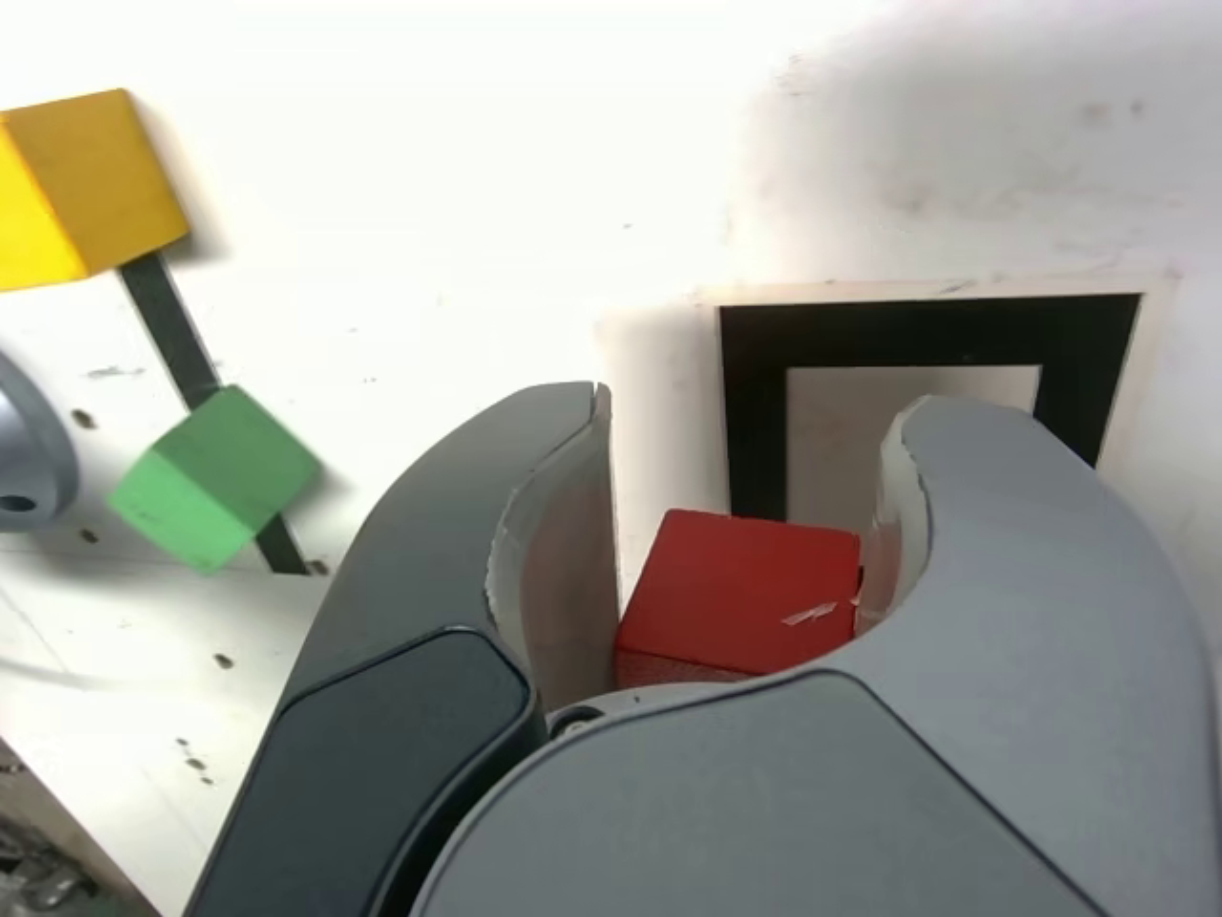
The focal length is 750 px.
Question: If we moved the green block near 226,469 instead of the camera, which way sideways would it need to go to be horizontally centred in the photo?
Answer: right

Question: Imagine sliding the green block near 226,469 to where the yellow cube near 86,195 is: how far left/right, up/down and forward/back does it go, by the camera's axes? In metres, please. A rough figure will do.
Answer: left by 0.01 metres, up by 0.07 metres, back by 0.04 metres

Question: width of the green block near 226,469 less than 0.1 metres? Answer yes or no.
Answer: yes

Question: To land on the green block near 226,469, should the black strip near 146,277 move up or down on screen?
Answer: down

